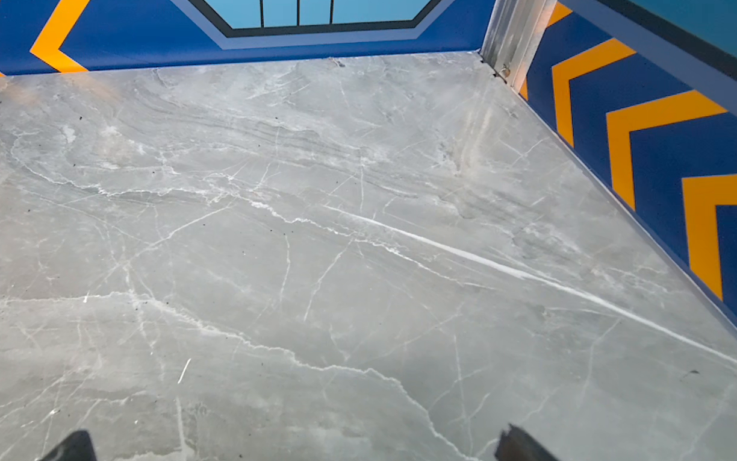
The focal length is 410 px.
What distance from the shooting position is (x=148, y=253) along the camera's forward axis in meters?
0.220

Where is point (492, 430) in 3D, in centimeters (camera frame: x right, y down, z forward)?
(5.1, 8.1, 19.0)

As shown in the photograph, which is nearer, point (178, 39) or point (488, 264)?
point (488, 264)

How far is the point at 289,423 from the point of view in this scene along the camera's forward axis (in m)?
0.176

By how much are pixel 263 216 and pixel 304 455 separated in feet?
0.440

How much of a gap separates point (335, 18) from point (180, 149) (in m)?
0.229

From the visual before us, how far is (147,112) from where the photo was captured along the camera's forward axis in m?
0.307

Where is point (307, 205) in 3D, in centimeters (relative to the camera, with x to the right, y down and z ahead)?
(-4.2, -1.6, 26.4)

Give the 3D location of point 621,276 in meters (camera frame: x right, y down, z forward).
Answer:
(0.140, 0.024, 0.262)

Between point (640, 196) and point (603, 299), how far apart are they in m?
0.167

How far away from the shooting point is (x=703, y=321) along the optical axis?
0.248m

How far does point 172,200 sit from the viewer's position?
0.818ft

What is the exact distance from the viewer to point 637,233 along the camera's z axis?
0.288m

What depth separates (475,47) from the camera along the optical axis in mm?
490

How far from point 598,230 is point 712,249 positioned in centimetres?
10.1

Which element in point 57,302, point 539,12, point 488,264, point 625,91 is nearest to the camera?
point 57,302

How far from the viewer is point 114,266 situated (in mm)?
210

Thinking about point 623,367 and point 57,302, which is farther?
point 623,367

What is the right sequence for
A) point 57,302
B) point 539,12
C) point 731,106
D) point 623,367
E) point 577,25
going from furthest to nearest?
point 539,12
point 577,25
point 731,106
point 623,367
point 57,302

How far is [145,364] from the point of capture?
7.06 inches

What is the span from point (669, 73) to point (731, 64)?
0.129 feet

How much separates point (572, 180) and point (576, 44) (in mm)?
168

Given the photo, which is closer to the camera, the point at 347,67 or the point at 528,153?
the point at 528,153
